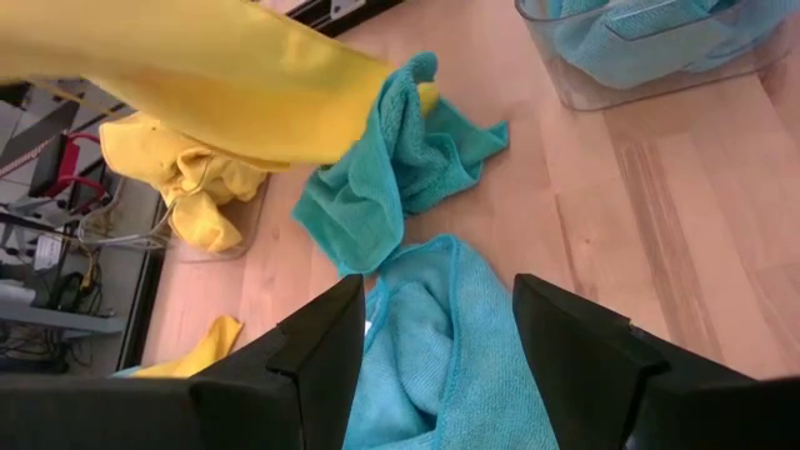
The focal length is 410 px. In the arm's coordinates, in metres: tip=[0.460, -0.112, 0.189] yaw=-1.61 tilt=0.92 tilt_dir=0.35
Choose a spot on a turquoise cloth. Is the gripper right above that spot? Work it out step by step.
Turquoise cloth: at (444, 338)
Going straight down, the gripper lands at: (552, 380)
Error right in the picture ≈ -0.059 m
Error up in the picture ≈ 0.026 m
Picture right, in the arm's axes = (cos(yaw), sin(yaw)) = (cos(-1.61), sin(-1.61)) = (-0.039, -0.999)
Picture up, in the arm's axes = (-sin(yaw), cos(yaw)) = (0.999, -0.039)
Move = error right * picture right + error up * picture up = -0.059 * (-0.039, -0.999) + 0.026 * (0.999, -0.039) = (0.028, 0.058) m
New position = tip + move = (0.460, -0.112) + (0.028, 0.058) = (0.488, -0.054) m
Length of the move = sqrt(0.028^2 + 0.058^2) = 0.064 m
Lined up (within 0.02 m)? 0.064 >= 0.02, so no
